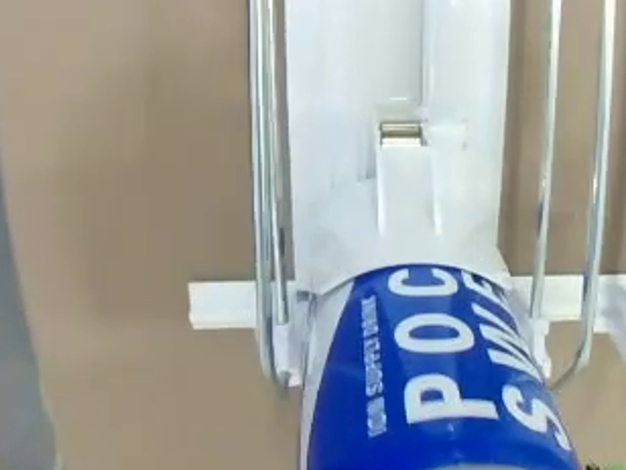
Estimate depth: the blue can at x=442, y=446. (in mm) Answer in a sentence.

The z-distance from the camera to the blue can at x=442, y=446 is 102 mm.

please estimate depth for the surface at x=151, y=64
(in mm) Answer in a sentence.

The camera sees the surface at x=151, y=64 at a depth of 218 mm.

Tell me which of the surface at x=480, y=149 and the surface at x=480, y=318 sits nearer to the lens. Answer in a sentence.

Between the surface at x=480, y=149 and the surface at x=480, y=318, the lens is nearest to the surface at x=480, y=318.

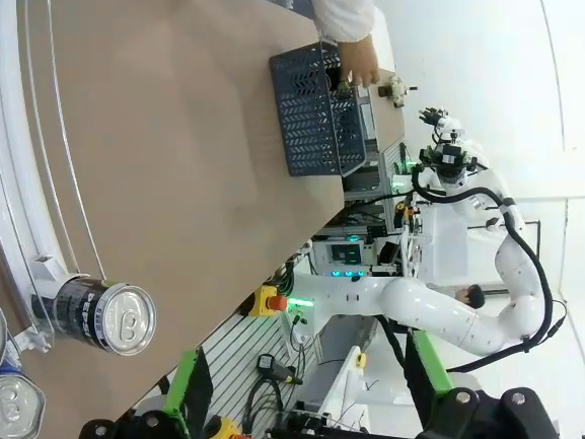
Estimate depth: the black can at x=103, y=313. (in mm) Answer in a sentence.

The z-distance from the camera to the black can at x=103, y=313 is 235 mm.

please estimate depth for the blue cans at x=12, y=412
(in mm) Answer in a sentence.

The camera sees the blue cans at x=12, y=412 at a depth of 158 mm.

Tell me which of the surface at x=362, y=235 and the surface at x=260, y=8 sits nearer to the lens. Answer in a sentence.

Between the surface at x=362, y=235 and the surface at x=260, y=8, the lens is nearest to the surface at x=260, y=8.

